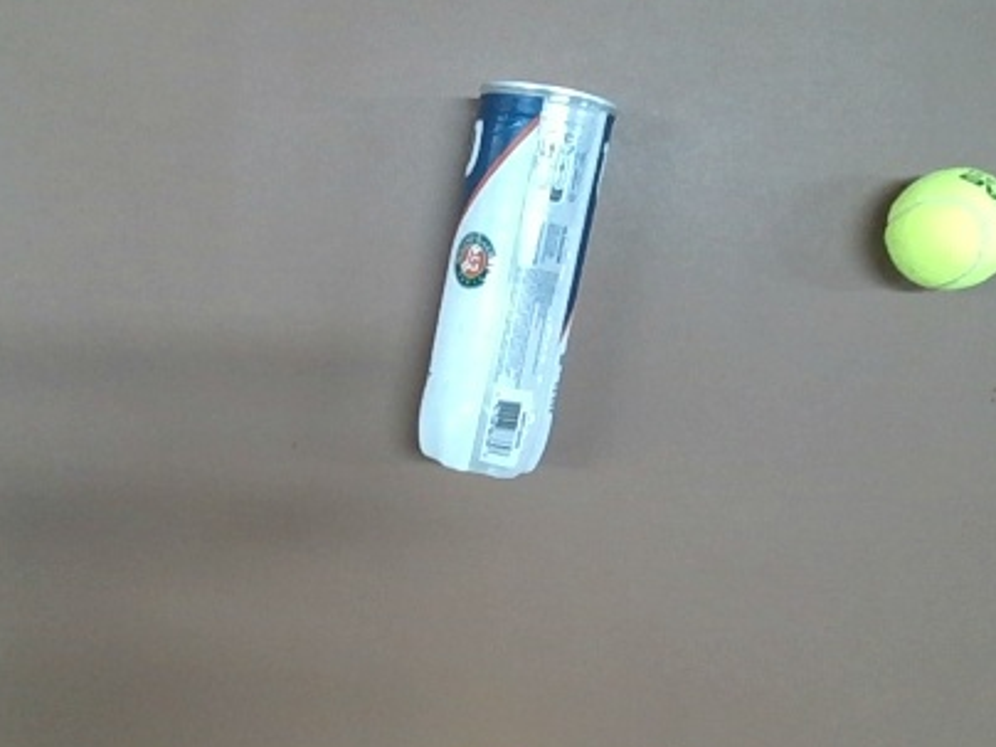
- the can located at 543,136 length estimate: 207 mm
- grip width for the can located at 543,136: 71 mm
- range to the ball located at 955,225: 510 mm
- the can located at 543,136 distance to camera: 493 mm
